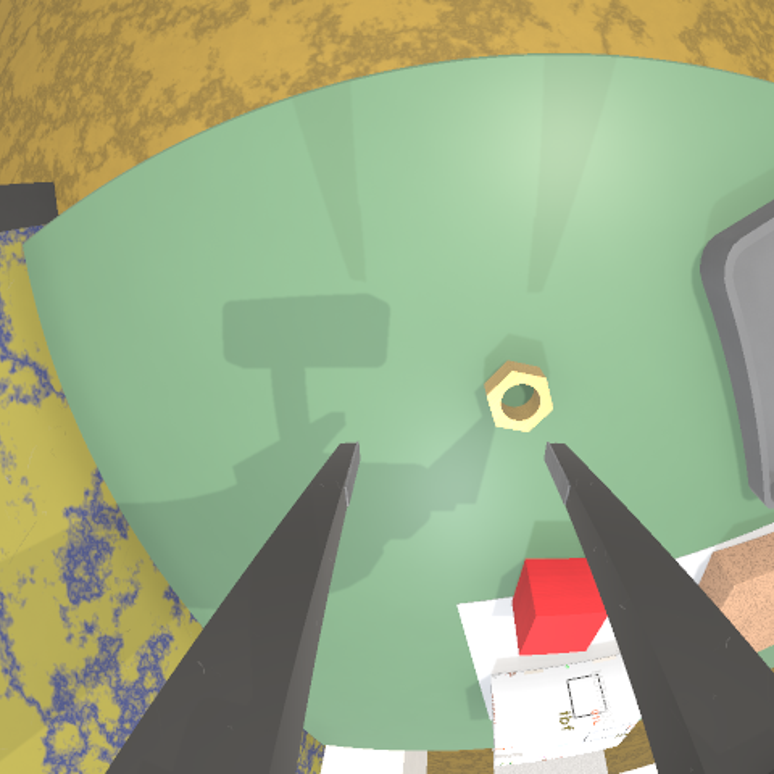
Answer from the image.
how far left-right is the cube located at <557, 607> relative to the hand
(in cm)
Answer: right by 6.0
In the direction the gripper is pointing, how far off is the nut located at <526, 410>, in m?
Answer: 0.045
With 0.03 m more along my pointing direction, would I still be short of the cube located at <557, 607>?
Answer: No.
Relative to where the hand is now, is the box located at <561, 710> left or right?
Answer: right
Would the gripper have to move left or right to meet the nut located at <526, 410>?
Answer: right
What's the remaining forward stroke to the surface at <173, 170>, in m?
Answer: 0.061
